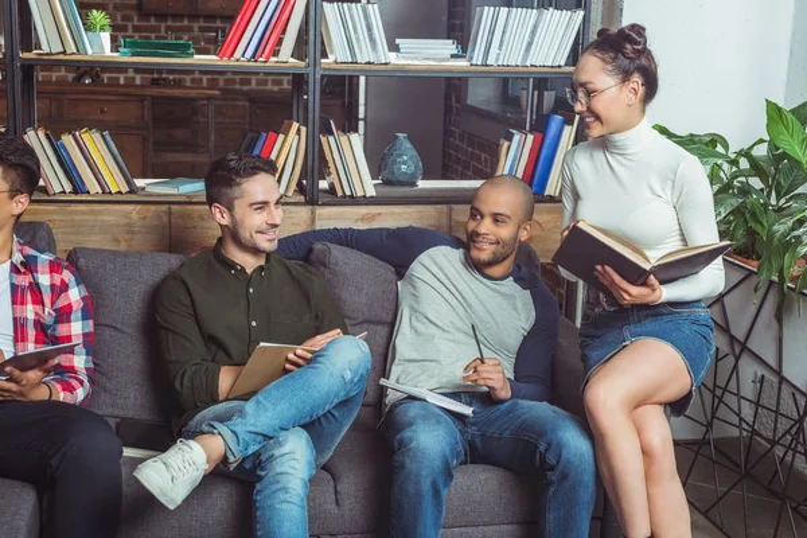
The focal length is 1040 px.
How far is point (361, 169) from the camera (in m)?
3.41
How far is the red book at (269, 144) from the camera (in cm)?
337.5
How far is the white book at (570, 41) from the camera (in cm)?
348.8
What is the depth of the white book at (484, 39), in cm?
344.7
